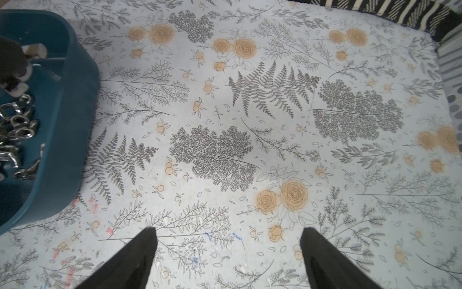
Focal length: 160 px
Moving straight along its axis, the tool tip reaches the level of the flower-printed table cover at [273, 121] after 18.0 cm.
The end effector points straight at the flower-printed table cover after shifting 6.8 cm right and 0.6 cm up.
